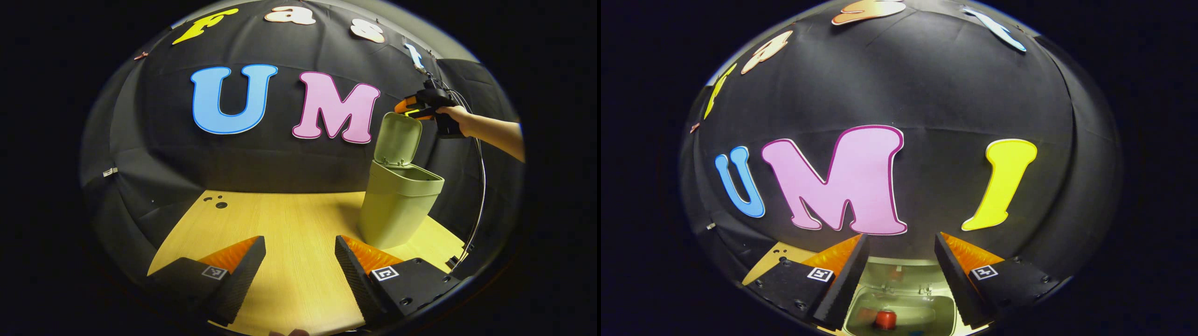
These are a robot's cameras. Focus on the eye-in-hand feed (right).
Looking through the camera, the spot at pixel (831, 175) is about 11.6 inches away.
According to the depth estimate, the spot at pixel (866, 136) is 10.2 inches from the camera.
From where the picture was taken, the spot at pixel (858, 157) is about 10.9 inches away.
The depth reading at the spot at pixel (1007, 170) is 10.7 inches.
